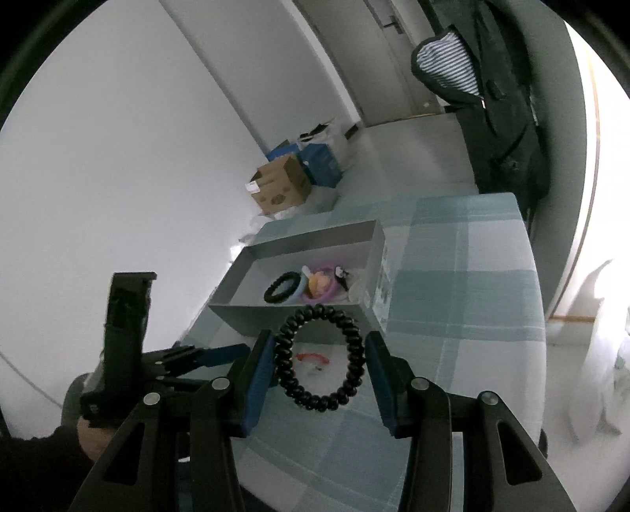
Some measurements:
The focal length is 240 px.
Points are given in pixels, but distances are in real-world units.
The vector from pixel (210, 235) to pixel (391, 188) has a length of 0.95 m.
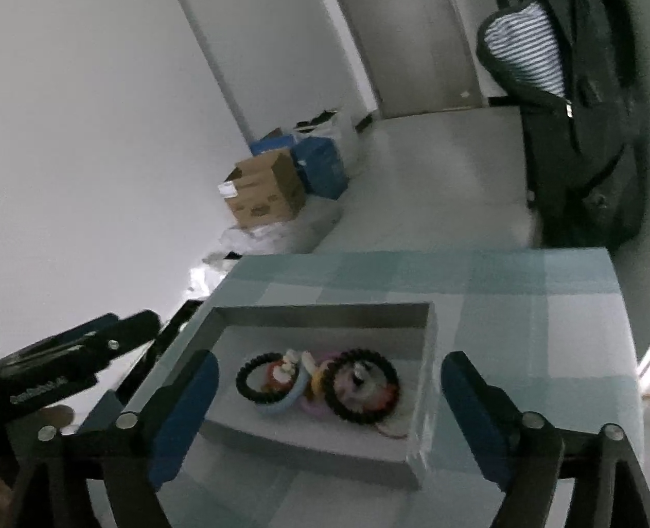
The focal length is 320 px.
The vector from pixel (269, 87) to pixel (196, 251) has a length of 0.92 m.
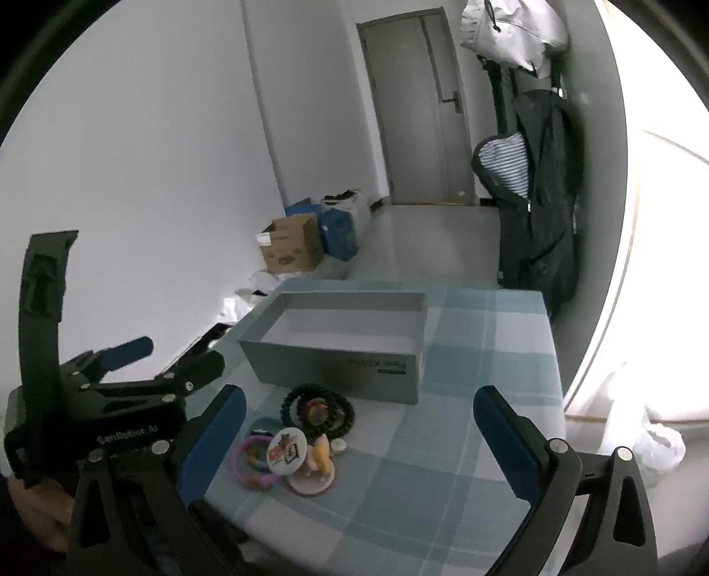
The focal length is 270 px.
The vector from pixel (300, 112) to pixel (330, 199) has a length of 0.64 m.
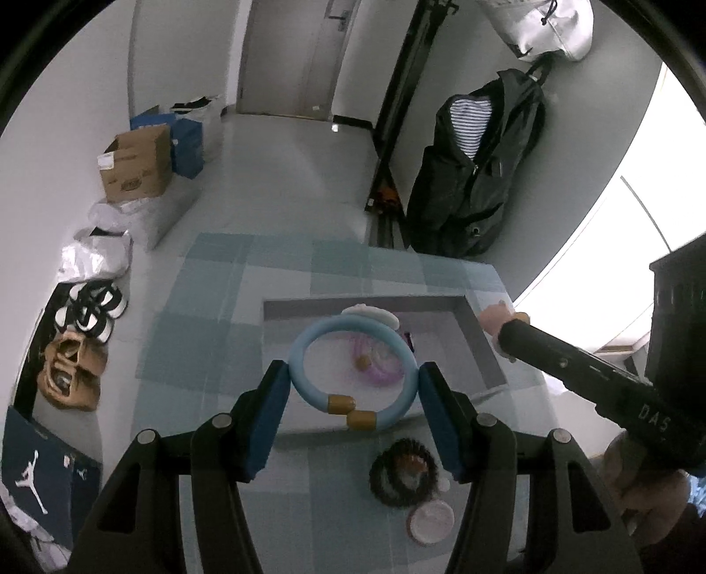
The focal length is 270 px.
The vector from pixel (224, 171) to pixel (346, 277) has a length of 1.23 m.
